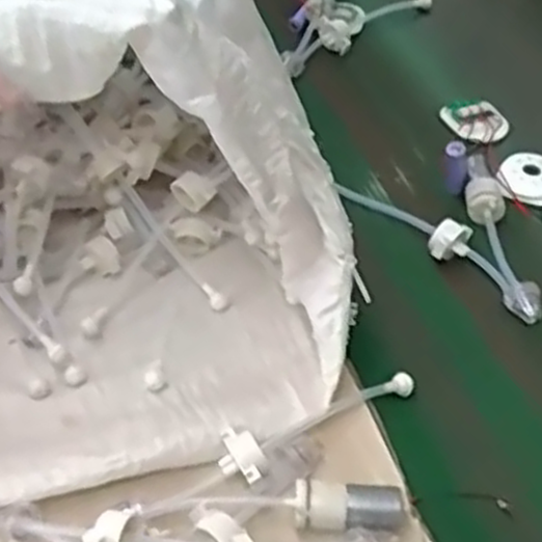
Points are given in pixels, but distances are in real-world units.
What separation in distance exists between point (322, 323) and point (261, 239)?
0.380ft

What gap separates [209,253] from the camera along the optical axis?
0.609 meters

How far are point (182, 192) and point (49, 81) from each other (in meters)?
0.169

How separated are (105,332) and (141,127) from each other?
158 millimetres

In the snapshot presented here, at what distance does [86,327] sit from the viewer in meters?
0.553

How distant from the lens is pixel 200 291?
585mm

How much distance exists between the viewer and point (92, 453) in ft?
1.590

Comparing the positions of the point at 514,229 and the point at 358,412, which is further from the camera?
the point at 514,229

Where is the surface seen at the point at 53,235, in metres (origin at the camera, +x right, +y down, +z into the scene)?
(-0.170, -0.028, 0.630)

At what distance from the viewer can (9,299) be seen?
556mm

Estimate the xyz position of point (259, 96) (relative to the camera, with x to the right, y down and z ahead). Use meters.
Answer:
(-0.007, -0.101, 0.472)

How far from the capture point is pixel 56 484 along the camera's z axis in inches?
18.27

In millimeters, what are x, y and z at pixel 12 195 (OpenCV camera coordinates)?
(-178, -52, 556)

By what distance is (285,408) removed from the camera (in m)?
0.507

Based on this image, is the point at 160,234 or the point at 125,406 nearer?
the point at 125,406

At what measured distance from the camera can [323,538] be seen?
1.467 feet

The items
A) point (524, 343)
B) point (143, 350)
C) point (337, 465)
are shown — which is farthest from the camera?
point (524, 343)

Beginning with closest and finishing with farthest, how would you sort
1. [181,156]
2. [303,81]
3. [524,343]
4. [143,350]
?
[143,350], [524,343], [181,156], [303,81]

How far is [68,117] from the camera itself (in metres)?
0.609

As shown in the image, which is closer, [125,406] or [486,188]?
[125,406]

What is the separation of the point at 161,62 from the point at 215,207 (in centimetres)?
23.4

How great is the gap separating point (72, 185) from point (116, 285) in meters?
0.078

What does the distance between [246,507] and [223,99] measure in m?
0.226
